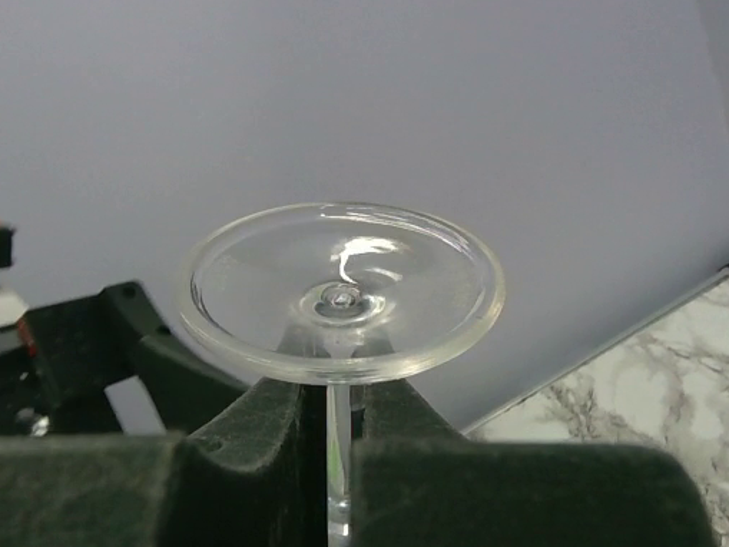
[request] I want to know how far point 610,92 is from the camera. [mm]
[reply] About 665 mm.
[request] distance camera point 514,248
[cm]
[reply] About 71.5 cm.
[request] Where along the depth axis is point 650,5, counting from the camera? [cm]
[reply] About 63.5 cm.
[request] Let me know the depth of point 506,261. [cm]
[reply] About 71.9 cm.
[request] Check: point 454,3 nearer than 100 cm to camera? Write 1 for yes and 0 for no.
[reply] 1
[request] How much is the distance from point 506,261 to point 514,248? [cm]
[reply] About 2.0 cm.
